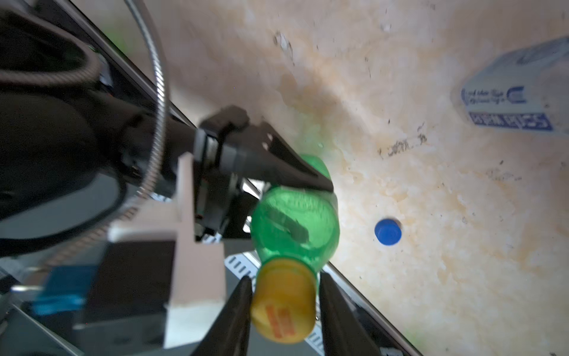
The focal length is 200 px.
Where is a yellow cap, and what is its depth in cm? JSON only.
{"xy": [283, 306], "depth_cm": 8.0}
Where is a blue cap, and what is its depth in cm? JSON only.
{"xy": [388, 230], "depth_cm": 27.1}
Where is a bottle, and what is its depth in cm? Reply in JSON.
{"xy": [295, 224], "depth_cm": 12.6}
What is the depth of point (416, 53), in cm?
22.6
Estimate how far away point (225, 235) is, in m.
0.157
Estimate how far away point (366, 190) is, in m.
0.272
